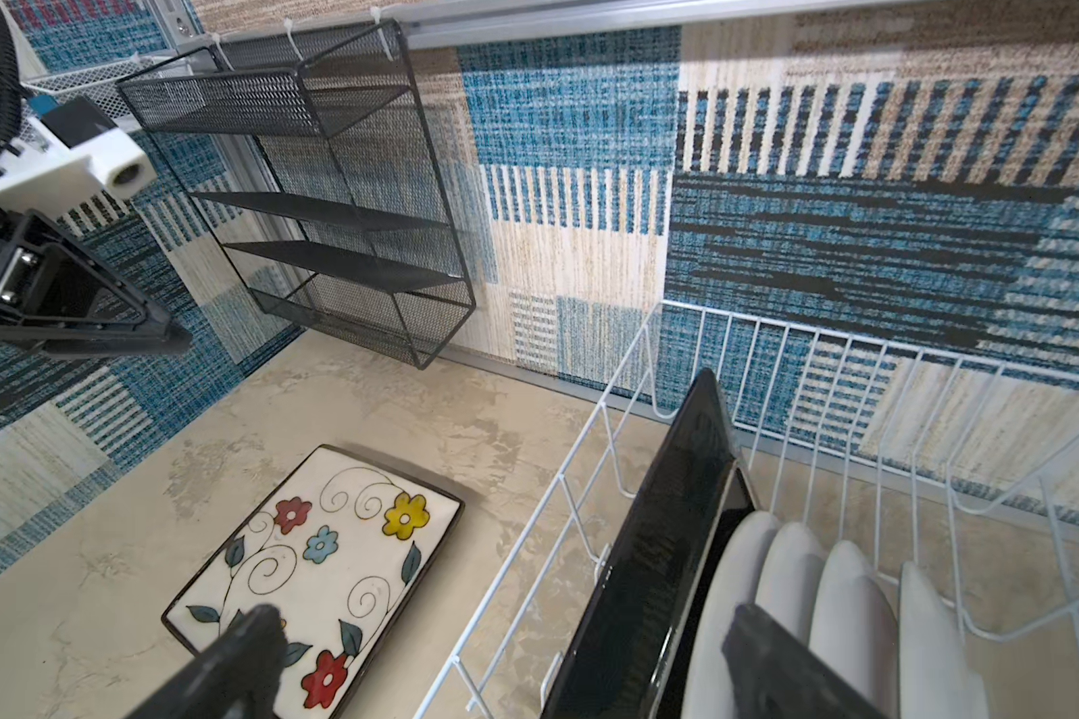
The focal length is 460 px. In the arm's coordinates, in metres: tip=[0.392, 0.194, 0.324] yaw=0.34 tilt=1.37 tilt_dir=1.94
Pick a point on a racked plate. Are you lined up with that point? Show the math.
Racked plate: at (658, 538)
Where the gripper would land if lowered straight down: below the picture
Offset right in the picture ≈ 0.056 m
Offset up in the picture ≈ 0.081 m
Picture right, in the arm's axes = (cos(yaw), sin(yaw)) = (cos(0.34), sin(0.34)) = (0.943, 0.333)
Picture up, in the arm's axes = (-sin(yaw), cos(yaw)) = (-0.333, 0.943)
Move = offset right · picture right + offset up · picture up = 0.056 · (0.943, 0.333) + 0.081 · (-0.333, 0.943) = (0.026, 0.095) m
New position = tip + move = (0.392, 0.194) + (0.026, 0.095) = (0.418, 0.289) m
Distance to move = √(0.026² + 0.095²) = 0.098 m
Lined up (within 0.02 m)? 0.098 ≥ 0.02, so no
